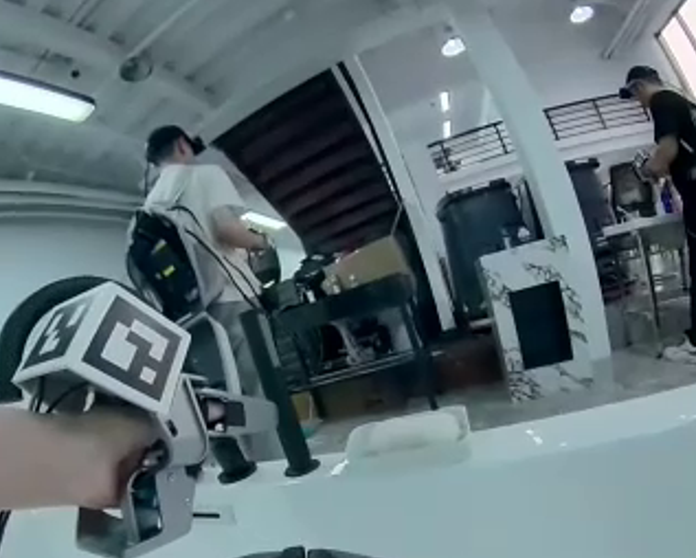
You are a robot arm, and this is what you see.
true distance the spot at pixel (40, 201) to the spot at pixel (420, 231) (centimetres) ... 357
viewer distance to the spot at pixel (40, 201) (centimetres) ... 252
range to the spot at pixel (420, 231) (centimetres) ... 295
the spot at pixel (341, 95) distance from lens (centimetres) ... 369
camera range gap the spot at pixel (304, 192) over the spot at pixel (457, 244) (centimetres) ... 157
farther from lens, the spot at pixel (113, 266) or the spot at pixel (521, 236) ... spot at pixel (113, 266)
d(the spot at pixel (341, 95), the spot at pixel (521, 236)) (centimetres) ... 249
